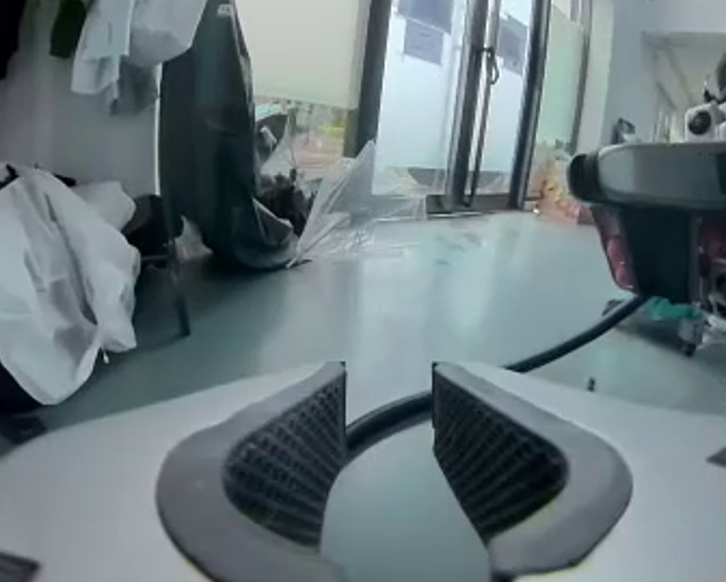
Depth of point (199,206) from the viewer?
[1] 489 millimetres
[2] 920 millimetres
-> [2]
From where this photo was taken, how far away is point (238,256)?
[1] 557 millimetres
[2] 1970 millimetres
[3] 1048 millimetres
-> [3]
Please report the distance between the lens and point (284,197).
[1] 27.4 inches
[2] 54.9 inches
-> [2]
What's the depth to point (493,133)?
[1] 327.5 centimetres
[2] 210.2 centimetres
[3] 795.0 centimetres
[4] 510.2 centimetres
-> [2]
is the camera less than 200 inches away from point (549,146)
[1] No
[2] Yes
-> [2]
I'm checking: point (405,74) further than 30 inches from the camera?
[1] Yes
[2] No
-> [1]
